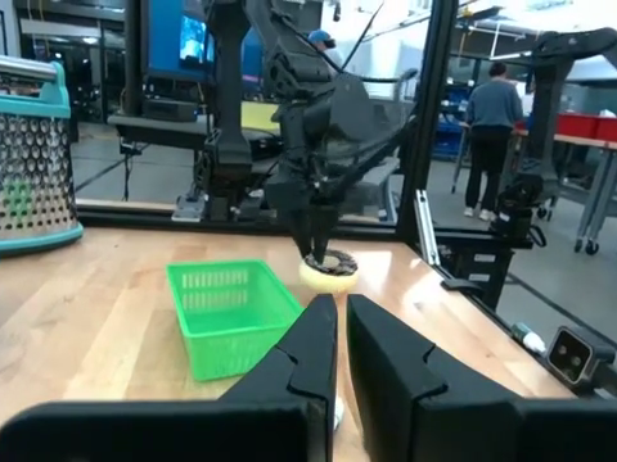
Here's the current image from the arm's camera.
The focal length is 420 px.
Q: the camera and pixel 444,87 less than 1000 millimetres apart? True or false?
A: True.
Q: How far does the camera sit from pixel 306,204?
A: About 517 millimetres.
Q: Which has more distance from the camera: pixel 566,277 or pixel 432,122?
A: Pixel 566,277.
